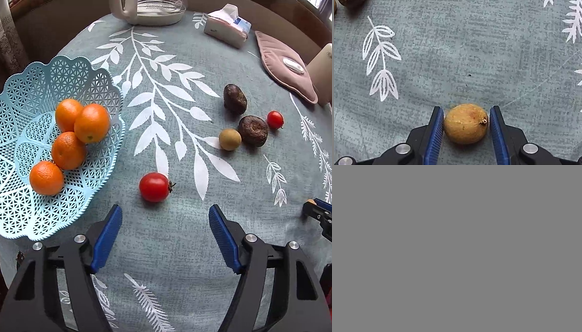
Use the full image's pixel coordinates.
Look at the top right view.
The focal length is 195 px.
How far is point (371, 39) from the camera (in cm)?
15.3
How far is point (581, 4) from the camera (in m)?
0.14
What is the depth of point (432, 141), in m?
0.09
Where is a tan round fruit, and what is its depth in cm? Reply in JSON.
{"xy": [465, 125], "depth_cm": 11.3}
